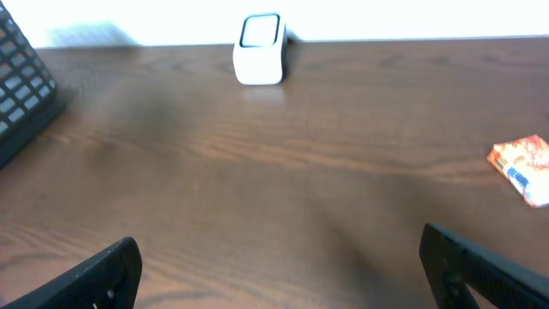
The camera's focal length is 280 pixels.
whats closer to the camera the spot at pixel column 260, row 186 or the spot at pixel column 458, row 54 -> The spot at pixel column 260, row 186.
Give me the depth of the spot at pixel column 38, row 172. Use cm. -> Estimated at 45.6 cm.
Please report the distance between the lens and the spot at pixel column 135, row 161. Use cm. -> 43.7 cm from the camera.
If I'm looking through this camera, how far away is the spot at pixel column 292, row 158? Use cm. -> Depth: 39.3 cm.
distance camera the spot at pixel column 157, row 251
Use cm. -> Roughly 33.0 cm.
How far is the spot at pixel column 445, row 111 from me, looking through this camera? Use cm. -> Close to 40.8 cm.
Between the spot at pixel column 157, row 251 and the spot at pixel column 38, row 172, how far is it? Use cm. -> I'd say 29.3 cm.
